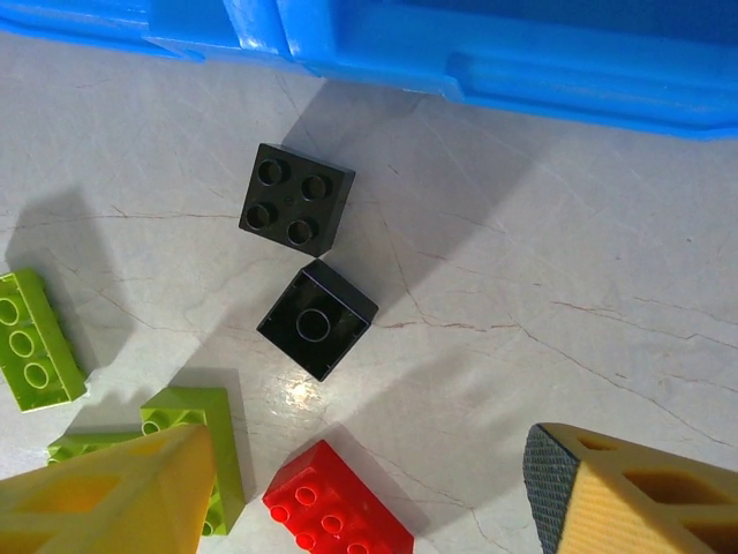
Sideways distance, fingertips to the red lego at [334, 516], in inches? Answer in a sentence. Laterally, the red lego at [334, 516] lies away from the gripper tips by 0.5 inches to the left.
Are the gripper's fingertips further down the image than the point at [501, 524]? No.
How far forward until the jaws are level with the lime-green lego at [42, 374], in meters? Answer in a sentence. Along the gripper's pointing direction, the lime-green lego at [42, 374] lies ahead of the fingertips by 0.103 meters.
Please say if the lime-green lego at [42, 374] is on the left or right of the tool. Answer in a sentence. With respect to the fingers, the lime-green lego at [42, 374] is located on the left.
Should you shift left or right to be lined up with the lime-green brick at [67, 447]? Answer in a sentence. The lime-green brick at [67, 447] is positioned to the gripper's left.
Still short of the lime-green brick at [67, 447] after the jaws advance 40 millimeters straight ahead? yes
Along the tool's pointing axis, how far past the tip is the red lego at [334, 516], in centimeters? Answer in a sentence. The remaining forward travel before the fingers are even with the red lego at [334, 516] is 5.4 centimeters.
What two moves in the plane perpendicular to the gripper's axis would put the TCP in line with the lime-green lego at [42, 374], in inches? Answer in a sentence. To center the lime-green lego at [42, 374] on the tool axis, the gripper moves 6.1 inches to the left and 2.5 inches down.
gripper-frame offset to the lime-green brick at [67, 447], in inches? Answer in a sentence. In the gripper's frame, the offset from the fingertips to the lime-green brick at [67, 447] is 5.8 inches to the left, 3.9 inches down and 3.6 inches forward.
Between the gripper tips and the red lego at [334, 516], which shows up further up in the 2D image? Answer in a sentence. In the 2D image, the gripper tips appear further up.
